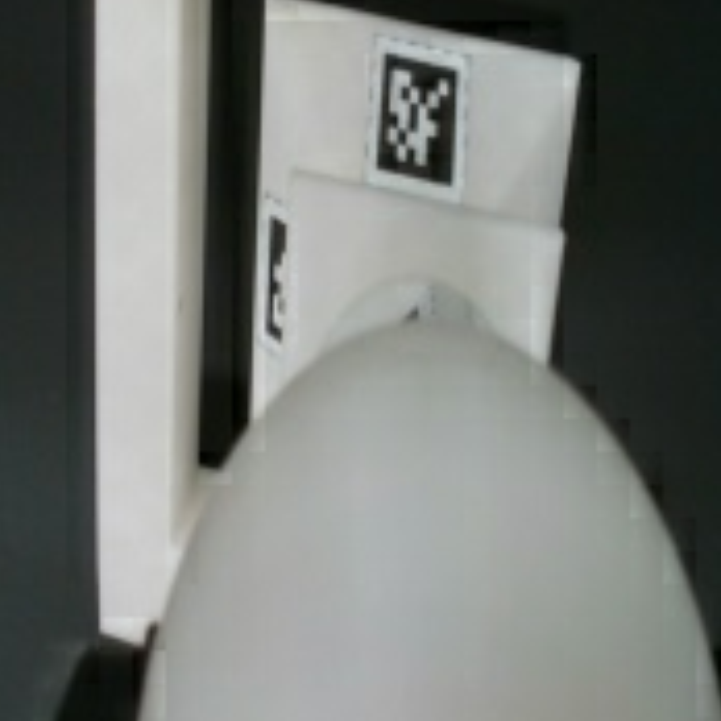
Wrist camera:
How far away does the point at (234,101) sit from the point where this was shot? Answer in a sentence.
The point at (234,101) has a depth from the camera of 19.0 centimeters.
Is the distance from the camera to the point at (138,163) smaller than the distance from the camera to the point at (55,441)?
Yes
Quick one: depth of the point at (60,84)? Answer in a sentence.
From the look of it, the point at (60,84) is 19.0 centimeters from the camera.
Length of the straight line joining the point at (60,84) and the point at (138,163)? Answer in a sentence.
From the point at (60,84) to the point at (138,163) it is 4.4 centimeters.
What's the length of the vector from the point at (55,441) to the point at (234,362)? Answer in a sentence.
From the point at (55,441) to the point at (234,362) it is 6.0 centimeters.
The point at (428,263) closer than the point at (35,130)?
Yes
